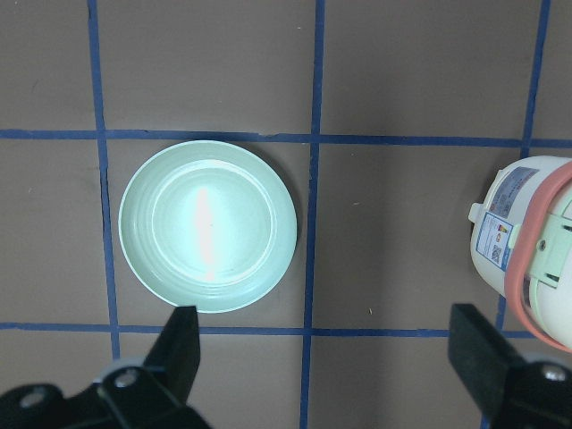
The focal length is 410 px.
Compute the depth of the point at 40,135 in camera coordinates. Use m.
Around 0.469 m.
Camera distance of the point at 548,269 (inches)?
12.9 in or so.
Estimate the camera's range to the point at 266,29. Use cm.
Estimated at 45.5 cm.
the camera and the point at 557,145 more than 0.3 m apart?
yes
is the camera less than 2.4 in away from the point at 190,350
no
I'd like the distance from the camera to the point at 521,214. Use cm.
I'd say 37.1 cm.
